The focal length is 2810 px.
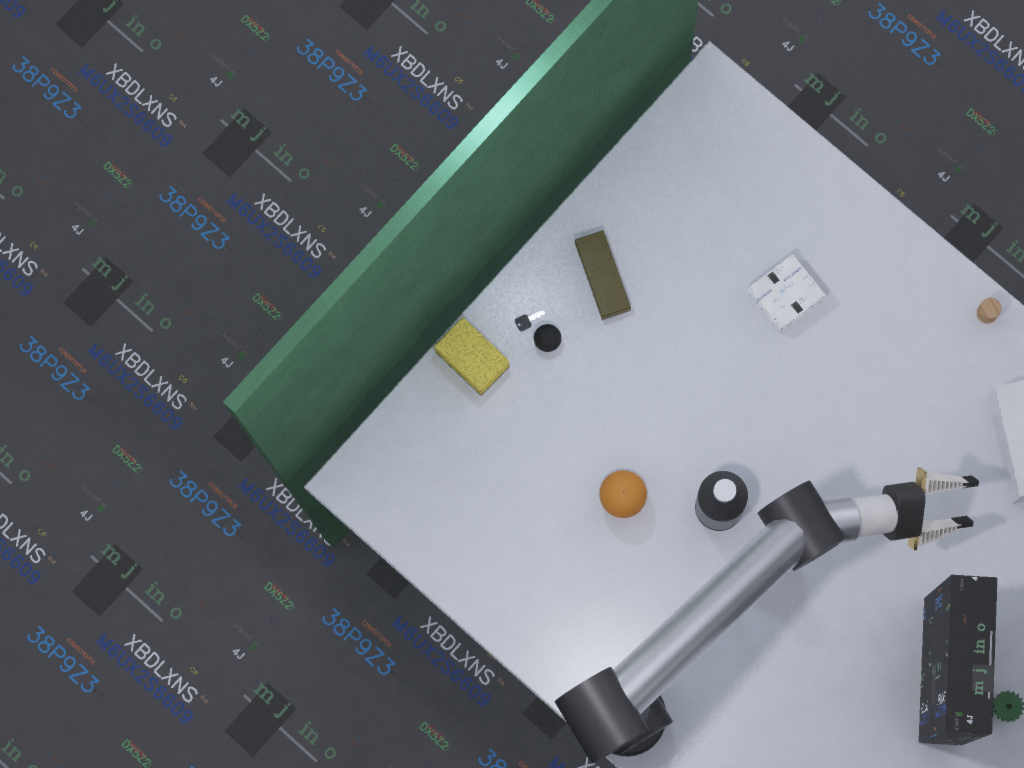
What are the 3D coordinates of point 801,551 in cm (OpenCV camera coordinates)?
(37.8, 21.9, 367.6)

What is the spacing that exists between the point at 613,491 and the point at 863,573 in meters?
0.371

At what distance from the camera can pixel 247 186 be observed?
16.220 ft

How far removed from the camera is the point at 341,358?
374.2 cm

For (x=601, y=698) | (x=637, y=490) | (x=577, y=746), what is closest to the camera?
(x=601, y=698)

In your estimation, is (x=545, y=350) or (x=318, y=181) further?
(x=318, y=181)

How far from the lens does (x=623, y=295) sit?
3987 millimetres

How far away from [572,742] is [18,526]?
102.3cm

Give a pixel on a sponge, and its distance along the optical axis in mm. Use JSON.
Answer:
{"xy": [472, 356], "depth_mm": 3960}

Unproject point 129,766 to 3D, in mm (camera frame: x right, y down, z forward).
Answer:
(-649, 649, 4770)

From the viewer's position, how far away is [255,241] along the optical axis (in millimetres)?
4926

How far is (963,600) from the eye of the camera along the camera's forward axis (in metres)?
3.624

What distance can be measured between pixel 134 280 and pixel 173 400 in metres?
0.225

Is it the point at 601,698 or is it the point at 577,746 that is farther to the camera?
the point at 577,746

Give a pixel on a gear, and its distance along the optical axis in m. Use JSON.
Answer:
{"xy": [1011, 702], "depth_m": 3.879}

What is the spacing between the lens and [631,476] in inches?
154.02

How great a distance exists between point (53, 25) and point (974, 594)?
2.174 meters

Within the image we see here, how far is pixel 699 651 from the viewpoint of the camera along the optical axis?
11.664 ft

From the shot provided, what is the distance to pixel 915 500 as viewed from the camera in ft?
12.312
